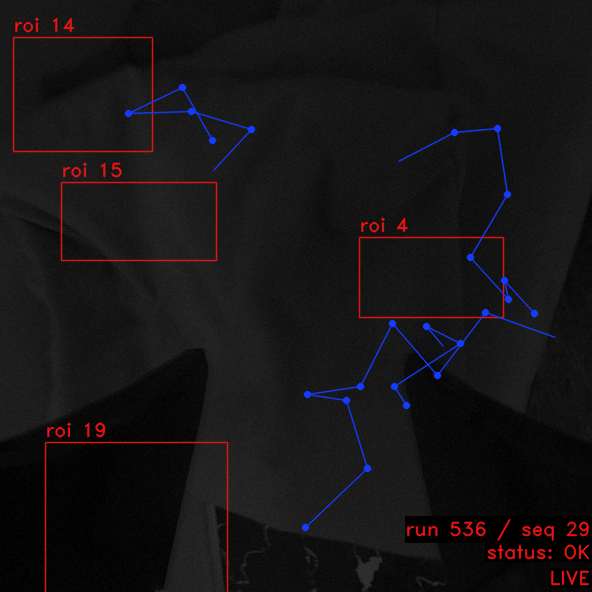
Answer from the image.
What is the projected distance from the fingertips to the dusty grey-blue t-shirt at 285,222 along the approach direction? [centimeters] roughly 4.2 cm
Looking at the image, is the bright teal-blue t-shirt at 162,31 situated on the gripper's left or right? left
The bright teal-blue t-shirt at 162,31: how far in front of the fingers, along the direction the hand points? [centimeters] roughly 13.6 cm
